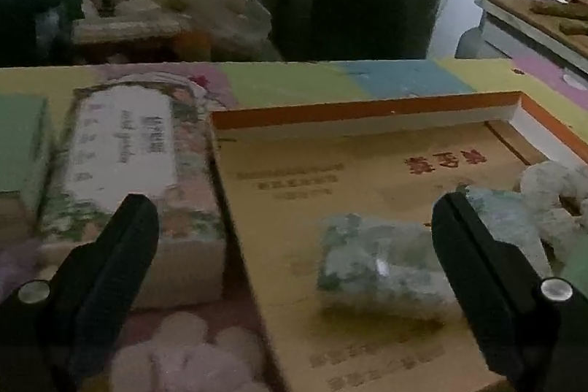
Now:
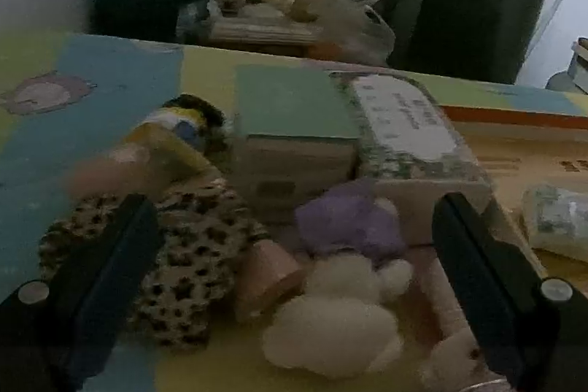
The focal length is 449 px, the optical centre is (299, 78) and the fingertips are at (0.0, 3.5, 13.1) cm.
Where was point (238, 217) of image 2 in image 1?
out of view
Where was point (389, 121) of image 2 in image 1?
[94, 154]
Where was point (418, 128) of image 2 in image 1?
[127, 160]
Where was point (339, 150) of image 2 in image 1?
[4, 206]
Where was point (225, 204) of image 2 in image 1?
out of view
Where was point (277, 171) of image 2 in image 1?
out of view
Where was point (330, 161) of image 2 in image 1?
[3, 219]
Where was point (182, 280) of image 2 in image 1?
out of view
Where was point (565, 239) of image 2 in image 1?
[364, 297]
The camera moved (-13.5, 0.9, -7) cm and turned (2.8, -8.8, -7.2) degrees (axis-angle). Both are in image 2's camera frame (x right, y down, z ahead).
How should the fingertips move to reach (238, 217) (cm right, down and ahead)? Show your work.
In image 1: out of view, so can't triangulate
Depth by eye ≈ 20.4 cm
Right of the camera ≈ -2.9 cm
Down from the camera ≈ 6.6 cm
From the fingertips = (right, down, depth) − fingertips = (-2.9, 6.6, 20.4) − (0.0, 3.5, 13.1) = (-2.9, 3.1, 7.3) cm
Is that point where the fingertips would close? no
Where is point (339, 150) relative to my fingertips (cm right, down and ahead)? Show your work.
In image 1: (4, 206)
Lens distortion: too large to triangulate
Depth by eye ≈ 24.8 cm
Right of the camera = (x − centre x) × depth ÷ focal length = (339 − 299) × 24.8 ÷ 449 = 2.2 cm
Down from the camera = (y − centre y) × depth ÷ focal length = (150 − 78) × 24.8 ÷ 449 = 4.0 cm
From the fingertips = (right, down, depth) − fingertips = (2.2, 4.0, 24.8) − (0.0, 3.5, 13.1) = (2.2, 0.5, 11.7) cm
Is that point where the fingertips would close? no
